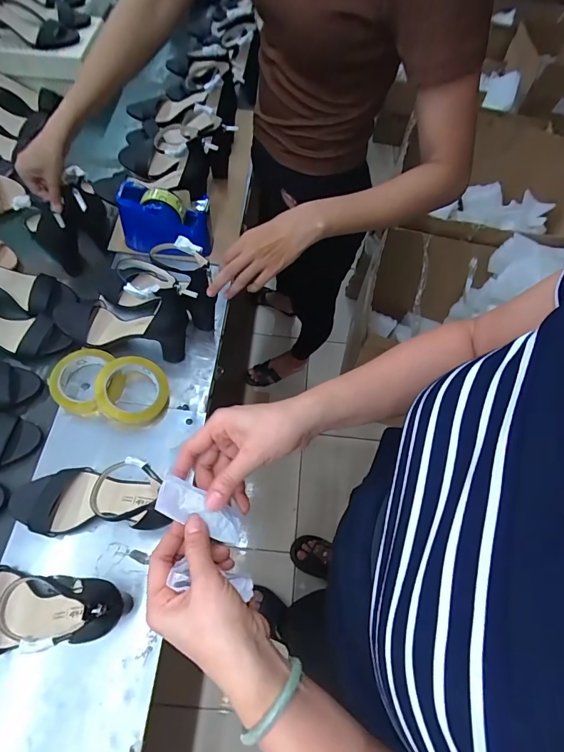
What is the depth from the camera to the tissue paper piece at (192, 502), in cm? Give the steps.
Opposite edges: (158, 492), (243, 532)
Real span across the line of sight ≈ 8.2 cm
Apparent span = √((243 − 158)² + (532 − 492)²) = 94 px
Focal length ≈ 400 px
Distance from the camera = focal length × real span ÷ apparent span = 400 × 8.2 ÷ 94 = 34.9 cm
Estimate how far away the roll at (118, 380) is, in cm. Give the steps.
Opposite edges: (93, 391), (169, 391)
Real span across the line of sight ≈ 12.0 cm
Apparent span = 169 − 93 = 76 px
Distance from the camera = focal length × real span ÷ apparent span = 400 × 12.0 ÷ 76 = 63.2 cm
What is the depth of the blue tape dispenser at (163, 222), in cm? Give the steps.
Opposite edges: (119, 217), (210, 217)
Real span across the line of sight ≈ 17.0 cm
Apparent span = 210 − 119 = 91 px
Distance from the camera = focal length × real span ÷ apparent span = 400 × 17.0 ÷ 91 = 74.7 cm
